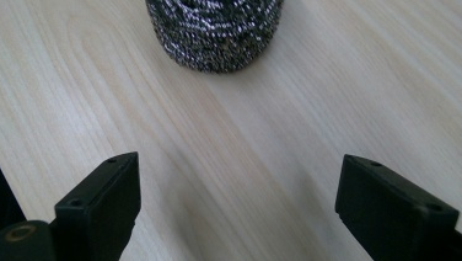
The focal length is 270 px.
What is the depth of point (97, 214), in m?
0.06
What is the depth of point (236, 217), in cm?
11.8
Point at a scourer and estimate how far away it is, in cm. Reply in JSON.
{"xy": [215, 31], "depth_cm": 9.8}
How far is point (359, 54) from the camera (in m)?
0.12
